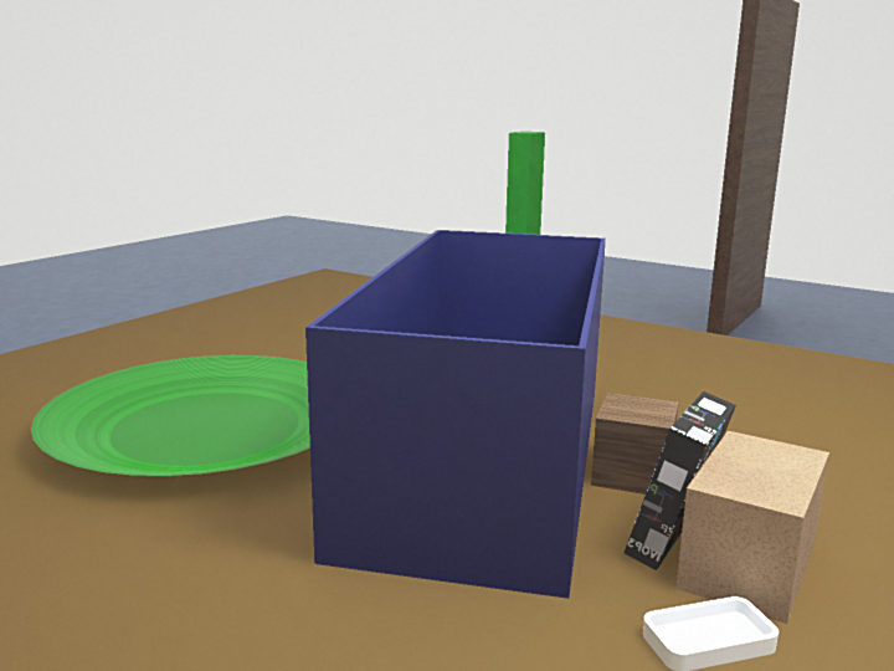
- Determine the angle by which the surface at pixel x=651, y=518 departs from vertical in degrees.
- 0 deg
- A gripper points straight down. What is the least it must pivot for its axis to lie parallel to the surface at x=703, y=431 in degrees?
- 77 deg
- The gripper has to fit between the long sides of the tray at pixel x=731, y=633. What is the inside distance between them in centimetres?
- 3.1 centimetres
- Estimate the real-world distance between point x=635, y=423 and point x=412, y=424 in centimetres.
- 20.0 centimetres
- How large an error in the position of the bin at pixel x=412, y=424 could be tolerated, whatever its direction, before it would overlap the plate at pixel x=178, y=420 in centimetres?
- 3.1 centimetres
